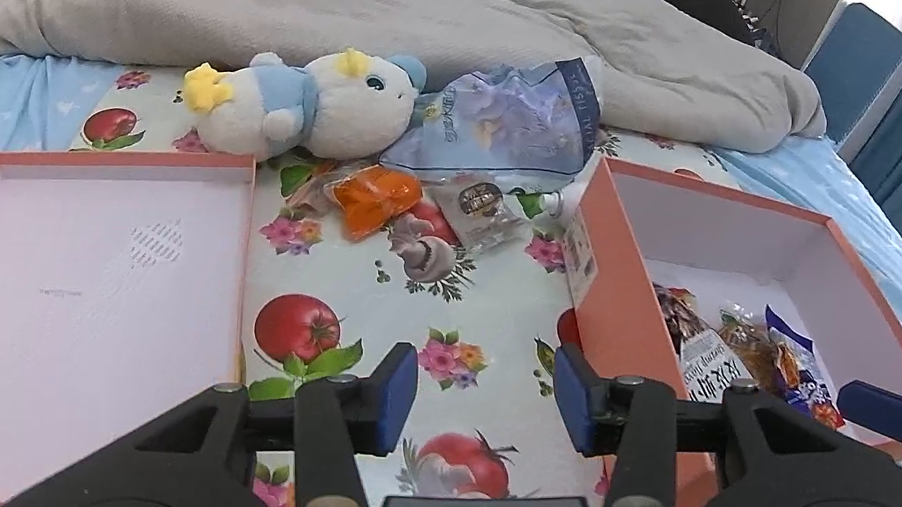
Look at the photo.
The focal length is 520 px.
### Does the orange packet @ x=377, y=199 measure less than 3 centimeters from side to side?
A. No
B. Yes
A. No

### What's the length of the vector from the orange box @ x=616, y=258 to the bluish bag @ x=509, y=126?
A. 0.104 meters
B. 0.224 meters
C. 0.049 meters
B. 0.224 meters

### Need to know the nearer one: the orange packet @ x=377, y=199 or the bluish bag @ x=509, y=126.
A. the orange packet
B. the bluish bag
A. the orange packet

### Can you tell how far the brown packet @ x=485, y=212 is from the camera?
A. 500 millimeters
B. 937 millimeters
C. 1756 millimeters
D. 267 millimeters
A. 500 millimeters

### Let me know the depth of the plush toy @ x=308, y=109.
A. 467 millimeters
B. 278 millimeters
A. 467 millimeters

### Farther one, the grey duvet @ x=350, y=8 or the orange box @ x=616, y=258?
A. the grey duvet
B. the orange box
A. the grey duvet

